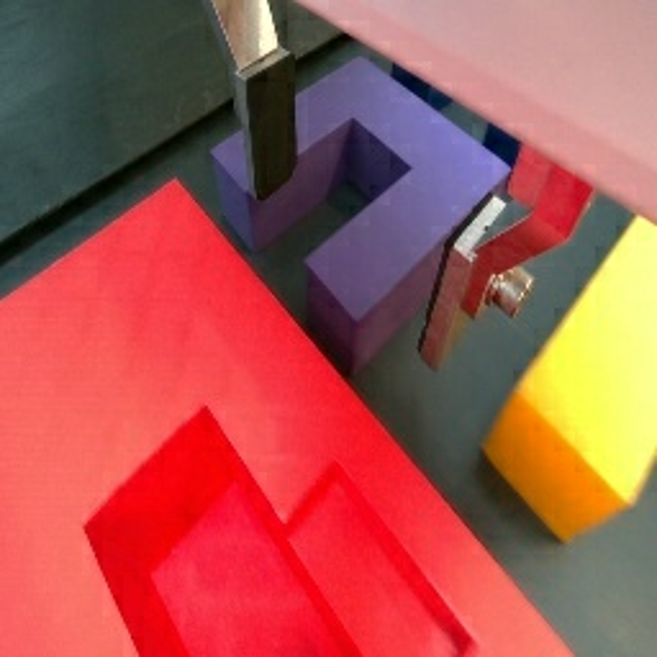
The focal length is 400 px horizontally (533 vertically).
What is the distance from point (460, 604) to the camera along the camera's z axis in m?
0.084

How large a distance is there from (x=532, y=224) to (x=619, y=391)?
7.0 cm

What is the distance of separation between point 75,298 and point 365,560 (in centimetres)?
9.9

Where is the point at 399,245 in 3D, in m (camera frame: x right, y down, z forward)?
(0.031, -0.026, 0.162)

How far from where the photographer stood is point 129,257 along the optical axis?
0.411 feet

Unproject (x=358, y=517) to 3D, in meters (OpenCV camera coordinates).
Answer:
(0.009, 0.035, 0.101)

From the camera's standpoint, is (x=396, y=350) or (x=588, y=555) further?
(x=396, y=350)

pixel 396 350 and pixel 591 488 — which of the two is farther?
pixel 396 350

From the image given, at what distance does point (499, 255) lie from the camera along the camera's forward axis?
0.093 m

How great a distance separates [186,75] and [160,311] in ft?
0.515

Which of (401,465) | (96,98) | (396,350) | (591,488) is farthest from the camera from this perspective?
(96,98)

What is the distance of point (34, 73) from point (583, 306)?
253 mm

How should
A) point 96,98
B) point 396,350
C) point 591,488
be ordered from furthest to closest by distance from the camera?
point 96,98 > point 396,350 > point 591,488

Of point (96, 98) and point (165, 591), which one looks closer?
point (165, 591)

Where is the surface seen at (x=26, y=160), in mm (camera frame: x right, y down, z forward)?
(-143, -63, 194)

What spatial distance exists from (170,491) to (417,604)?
6.9 centimetres

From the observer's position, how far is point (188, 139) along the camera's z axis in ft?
0.785

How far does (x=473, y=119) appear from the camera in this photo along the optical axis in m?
0.249

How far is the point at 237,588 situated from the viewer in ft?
0.417

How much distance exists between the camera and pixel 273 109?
0.143 meters

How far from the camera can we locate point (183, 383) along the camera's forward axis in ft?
0.350

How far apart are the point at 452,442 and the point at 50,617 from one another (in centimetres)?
13.1

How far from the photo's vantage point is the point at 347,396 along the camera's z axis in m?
0.105
